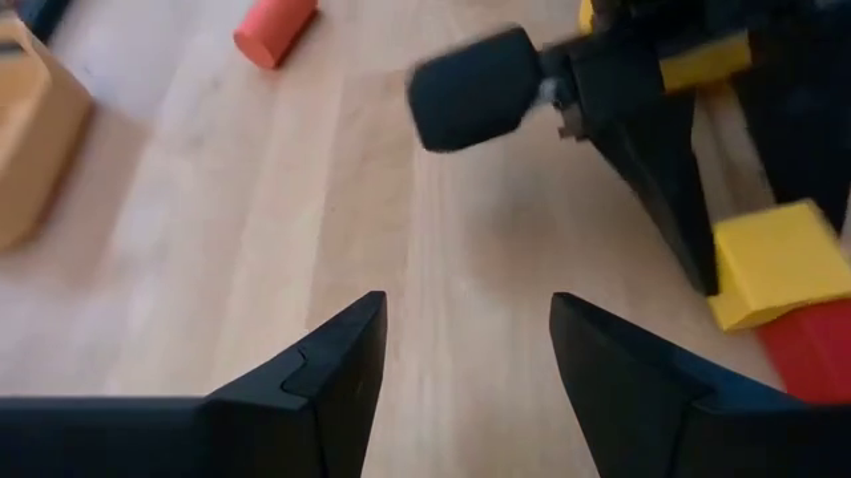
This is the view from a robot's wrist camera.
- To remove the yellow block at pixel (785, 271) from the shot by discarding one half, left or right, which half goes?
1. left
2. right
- 2. right
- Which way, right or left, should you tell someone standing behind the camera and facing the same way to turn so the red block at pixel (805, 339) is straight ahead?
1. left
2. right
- 2. right
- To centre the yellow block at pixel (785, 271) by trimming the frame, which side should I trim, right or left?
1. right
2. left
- 2. left
